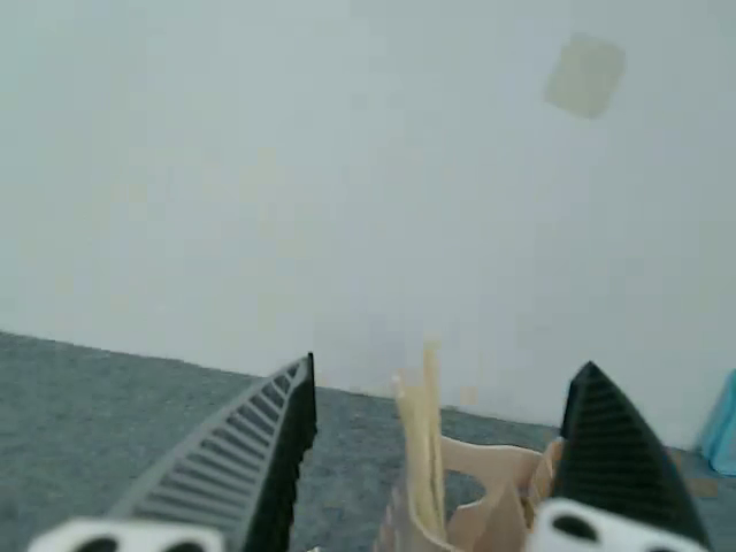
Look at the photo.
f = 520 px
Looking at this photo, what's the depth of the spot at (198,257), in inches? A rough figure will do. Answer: 19 in
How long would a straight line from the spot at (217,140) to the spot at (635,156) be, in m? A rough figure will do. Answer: 0.36 m
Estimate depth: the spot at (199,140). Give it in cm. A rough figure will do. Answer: 44 cm
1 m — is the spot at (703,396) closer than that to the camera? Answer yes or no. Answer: Yes
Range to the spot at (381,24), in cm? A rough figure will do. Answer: 40 cm
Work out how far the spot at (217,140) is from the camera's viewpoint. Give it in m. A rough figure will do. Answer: 0.44 m
